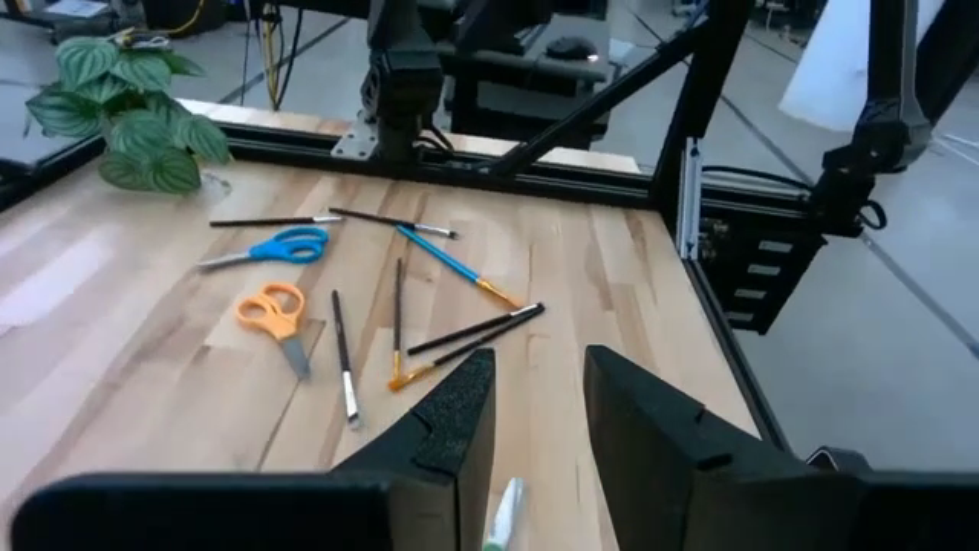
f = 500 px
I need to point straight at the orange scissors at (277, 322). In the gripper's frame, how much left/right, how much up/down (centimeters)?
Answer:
It's 19.3 centimeters left and 11.9 centimeters down.
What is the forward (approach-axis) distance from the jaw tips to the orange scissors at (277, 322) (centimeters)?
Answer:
28.0 centimeters from the fingertips.
